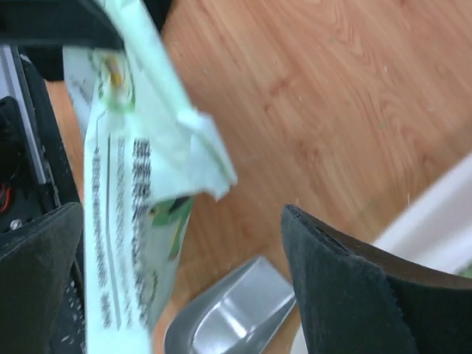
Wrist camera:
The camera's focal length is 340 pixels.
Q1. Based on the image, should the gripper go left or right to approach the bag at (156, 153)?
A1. left

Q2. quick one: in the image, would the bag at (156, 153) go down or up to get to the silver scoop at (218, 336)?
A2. down

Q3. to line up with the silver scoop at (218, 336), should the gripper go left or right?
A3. right

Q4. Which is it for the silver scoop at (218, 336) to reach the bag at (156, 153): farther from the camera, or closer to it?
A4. closer

